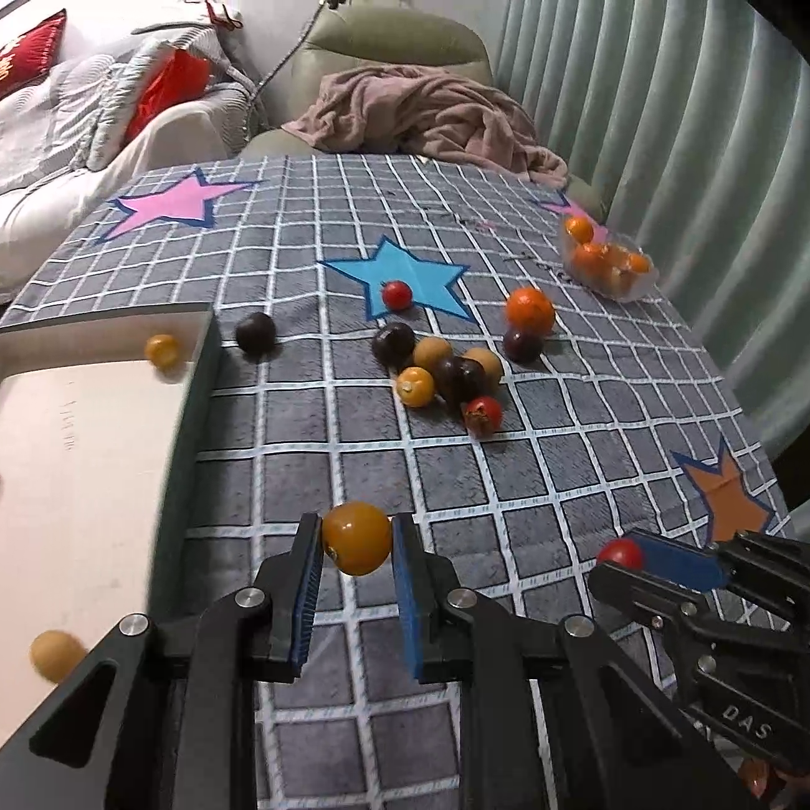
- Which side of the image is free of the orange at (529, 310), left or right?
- Left
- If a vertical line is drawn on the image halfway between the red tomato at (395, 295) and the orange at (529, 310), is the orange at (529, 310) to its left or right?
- Right
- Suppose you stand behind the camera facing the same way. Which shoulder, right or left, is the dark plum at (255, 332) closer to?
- Left
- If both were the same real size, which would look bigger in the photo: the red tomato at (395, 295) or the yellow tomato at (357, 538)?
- The yellow tomato
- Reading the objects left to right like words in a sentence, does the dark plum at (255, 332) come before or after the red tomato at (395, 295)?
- Before
